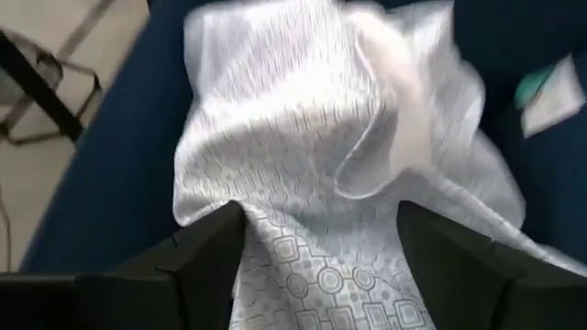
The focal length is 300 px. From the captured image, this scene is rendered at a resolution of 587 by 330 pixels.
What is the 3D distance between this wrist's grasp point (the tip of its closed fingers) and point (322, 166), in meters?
0.03

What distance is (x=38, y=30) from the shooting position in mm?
1497

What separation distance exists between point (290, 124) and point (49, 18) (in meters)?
2.03

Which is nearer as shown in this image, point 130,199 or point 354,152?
point 354,152

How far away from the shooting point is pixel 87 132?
0.556 feet

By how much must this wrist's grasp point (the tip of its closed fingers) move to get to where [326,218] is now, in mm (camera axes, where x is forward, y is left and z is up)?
(27, -4, -4)

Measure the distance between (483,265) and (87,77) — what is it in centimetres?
166.2

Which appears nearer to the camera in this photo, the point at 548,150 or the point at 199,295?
the point at 199,295

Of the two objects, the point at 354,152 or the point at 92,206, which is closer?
the point at 354,152

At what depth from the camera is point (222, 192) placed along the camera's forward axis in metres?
0.14

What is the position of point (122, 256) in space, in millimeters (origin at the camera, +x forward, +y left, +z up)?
(197, 116, -60)

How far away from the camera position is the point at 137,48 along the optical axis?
18.7cm

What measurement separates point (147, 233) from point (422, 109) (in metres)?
0.20

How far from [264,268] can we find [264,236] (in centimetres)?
1.4

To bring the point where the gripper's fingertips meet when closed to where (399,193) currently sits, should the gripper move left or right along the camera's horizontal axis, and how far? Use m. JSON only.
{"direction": "right", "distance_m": 0.036}

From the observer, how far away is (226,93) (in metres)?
0.16

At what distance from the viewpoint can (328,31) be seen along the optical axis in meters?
0.14

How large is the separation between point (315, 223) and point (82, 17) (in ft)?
6.37

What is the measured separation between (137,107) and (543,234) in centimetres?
27.0

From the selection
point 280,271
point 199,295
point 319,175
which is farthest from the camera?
point 319,175

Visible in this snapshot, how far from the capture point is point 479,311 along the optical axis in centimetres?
6.6

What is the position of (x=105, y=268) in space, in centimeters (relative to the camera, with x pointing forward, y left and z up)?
(18.8, 12.2, -6.4)

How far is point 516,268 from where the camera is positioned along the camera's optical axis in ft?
0.20

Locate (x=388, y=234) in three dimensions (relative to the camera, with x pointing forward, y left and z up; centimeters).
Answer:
(13.3, -4.2, -3.0)

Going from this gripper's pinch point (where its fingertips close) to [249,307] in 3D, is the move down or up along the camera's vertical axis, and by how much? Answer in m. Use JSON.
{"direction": "down", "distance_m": 0.037}

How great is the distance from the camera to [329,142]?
13.1 centimetres

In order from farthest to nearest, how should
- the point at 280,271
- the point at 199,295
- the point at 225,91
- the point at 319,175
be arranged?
the point at 225,91, the point at 319,175, the point at 280,271, the point at 199,295
